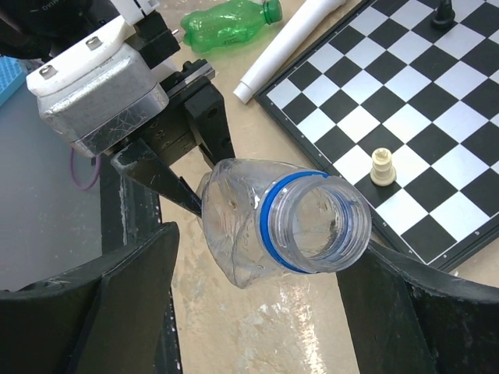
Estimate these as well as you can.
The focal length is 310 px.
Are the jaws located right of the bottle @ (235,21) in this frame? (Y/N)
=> Y
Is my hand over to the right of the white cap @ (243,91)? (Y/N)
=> Y
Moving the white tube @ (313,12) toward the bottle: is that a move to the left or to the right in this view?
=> left
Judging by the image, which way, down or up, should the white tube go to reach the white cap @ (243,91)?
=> down
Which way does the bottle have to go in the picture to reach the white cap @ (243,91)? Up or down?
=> down
